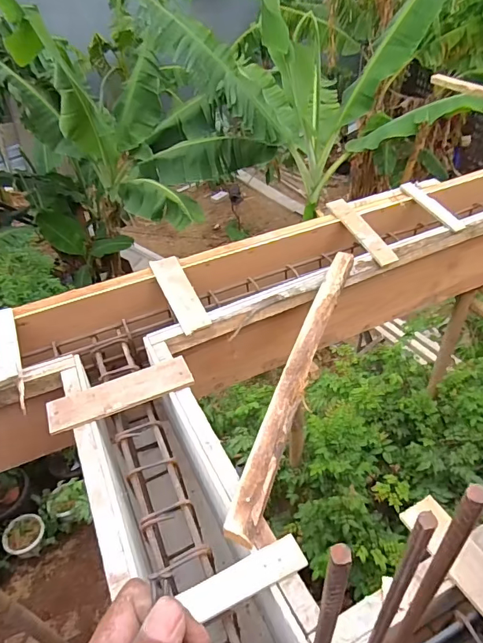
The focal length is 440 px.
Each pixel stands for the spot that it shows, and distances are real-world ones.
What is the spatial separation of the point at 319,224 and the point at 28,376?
102.0 cm

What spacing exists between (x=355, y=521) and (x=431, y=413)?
0.692 meters

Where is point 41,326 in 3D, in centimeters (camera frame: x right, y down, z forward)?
(-57.1, 1.4, 125.2)

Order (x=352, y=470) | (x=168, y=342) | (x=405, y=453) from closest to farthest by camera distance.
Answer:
(x=168, y=342), (x=352, y=470), (x=405, y=453)

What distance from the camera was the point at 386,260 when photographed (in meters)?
1.430

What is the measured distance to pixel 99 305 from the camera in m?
1.319

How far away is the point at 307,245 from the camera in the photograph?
1.503m

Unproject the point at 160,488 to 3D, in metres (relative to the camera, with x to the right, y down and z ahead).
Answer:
(-0.215, 0.444, 1.169)

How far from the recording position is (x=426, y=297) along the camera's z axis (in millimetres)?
1714

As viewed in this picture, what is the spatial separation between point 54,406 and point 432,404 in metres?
1.872

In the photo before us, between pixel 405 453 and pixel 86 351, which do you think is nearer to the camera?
pixel 86 351

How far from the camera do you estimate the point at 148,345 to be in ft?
3.942

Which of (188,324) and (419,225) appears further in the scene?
(419,225)

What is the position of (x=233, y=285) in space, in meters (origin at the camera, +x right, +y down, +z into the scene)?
(-0.028, -0.119, 1.447)

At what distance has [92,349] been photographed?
1.259m

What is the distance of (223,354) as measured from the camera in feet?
4.811

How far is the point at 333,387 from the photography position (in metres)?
2.411

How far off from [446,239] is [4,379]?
4.628 ft

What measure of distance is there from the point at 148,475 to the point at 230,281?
0.642 meters

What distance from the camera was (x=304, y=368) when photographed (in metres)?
1.047

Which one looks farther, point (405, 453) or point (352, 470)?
point (405, 453)

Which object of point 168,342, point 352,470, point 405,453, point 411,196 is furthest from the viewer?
point 405,453

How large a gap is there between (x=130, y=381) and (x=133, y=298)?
36.0cm
